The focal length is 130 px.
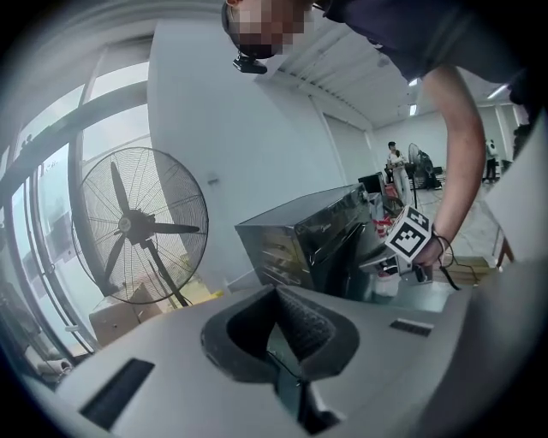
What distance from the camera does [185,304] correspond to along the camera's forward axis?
1.774 ft
